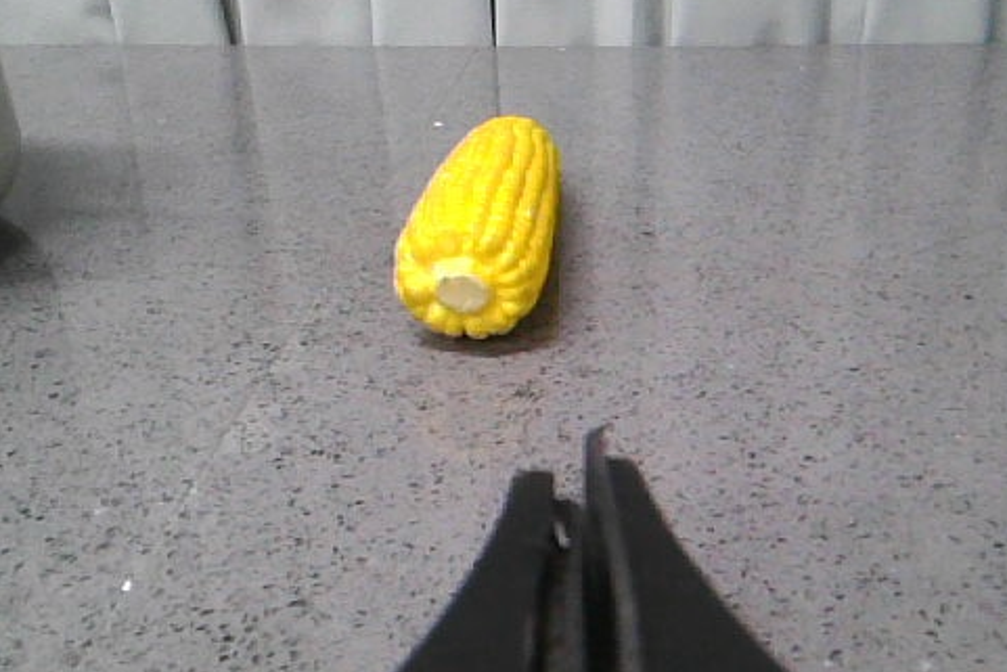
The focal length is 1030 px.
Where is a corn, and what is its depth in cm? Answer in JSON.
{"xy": [478, 225], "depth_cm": 32.9}
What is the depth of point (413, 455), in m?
0.288
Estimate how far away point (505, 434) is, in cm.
29.7
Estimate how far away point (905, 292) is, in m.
0.377
